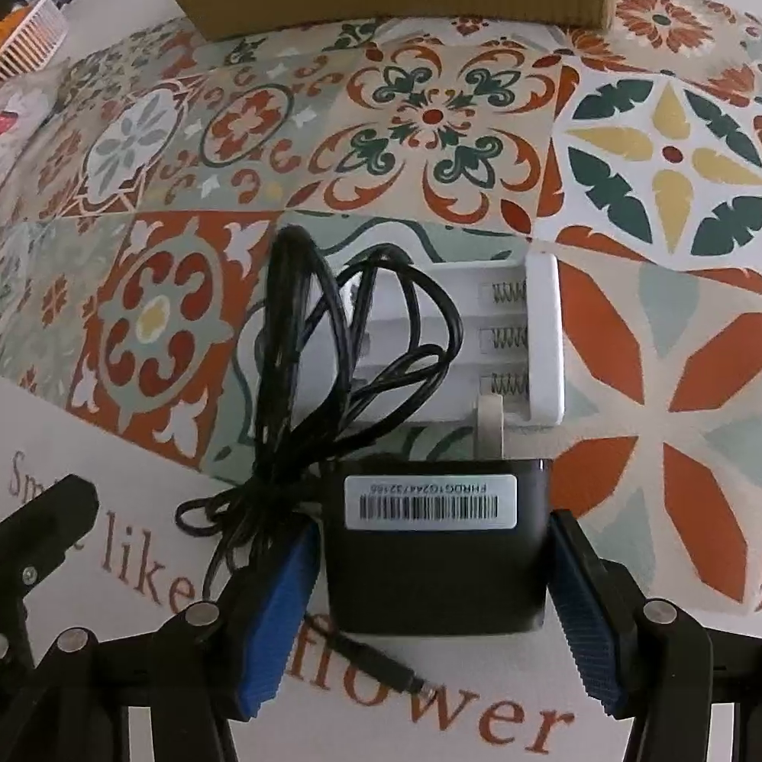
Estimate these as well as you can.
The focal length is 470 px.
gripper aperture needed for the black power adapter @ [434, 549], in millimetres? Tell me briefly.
The black power adapter @ [434, 549] measures 49 millimetres across.
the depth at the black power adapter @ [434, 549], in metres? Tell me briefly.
Relative to the camera, the black power adapter @ [434, 549] sits at a depth of 0.098 metres.
